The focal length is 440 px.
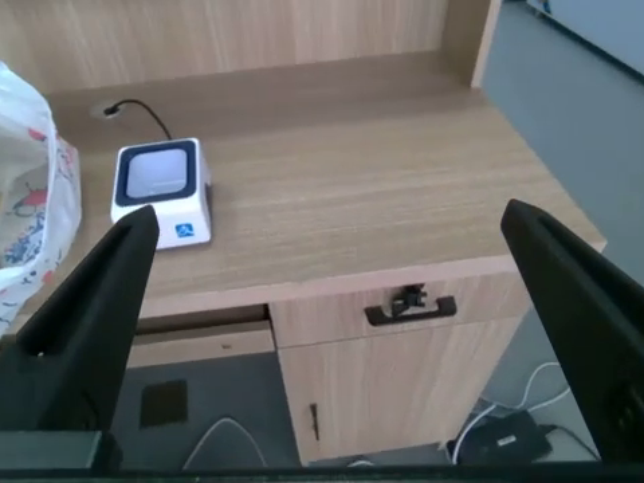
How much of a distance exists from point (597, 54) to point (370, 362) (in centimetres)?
234.7

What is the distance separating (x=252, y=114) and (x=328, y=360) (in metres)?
0.393

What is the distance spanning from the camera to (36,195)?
536 millimetres

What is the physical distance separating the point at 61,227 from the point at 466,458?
1000 mm

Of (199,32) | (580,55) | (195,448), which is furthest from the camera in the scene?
(580,55)

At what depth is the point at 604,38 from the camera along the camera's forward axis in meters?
2.166

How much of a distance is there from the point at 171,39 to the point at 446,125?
1.561 ft

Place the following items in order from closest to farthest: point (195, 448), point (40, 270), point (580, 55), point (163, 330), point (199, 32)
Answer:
point (40, 270) < point (163, 330) < point (199, 32) < point (195, 448) < point (580, 55)

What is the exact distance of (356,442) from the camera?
3.021 feet

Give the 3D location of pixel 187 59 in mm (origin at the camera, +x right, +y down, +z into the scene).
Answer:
(-239, -320, 751)

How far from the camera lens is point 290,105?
690 millimetres

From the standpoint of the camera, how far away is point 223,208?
528mm

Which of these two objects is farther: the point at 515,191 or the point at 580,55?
the point at 580,55

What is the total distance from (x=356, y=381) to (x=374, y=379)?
0.031 metres

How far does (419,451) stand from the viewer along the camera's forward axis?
41.30 inches

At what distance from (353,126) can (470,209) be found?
8.59 inches

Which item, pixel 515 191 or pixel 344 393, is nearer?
pixel 515 191

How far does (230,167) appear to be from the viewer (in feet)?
1.910

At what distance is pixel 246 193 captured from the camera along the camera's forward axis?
54.5 centimetres

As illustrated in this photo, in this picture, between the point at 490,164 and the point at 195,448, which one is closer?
the point at 490,164

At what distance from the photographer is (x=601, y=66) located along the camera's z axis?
86.56 inches

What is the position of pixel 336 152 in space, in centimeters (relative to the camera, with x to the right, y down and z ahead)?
(1.7, -12.2, 60.2)

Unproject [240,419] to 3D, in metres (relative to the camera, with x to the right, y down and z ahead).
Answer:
(-0.202, 0.438, 1.062)
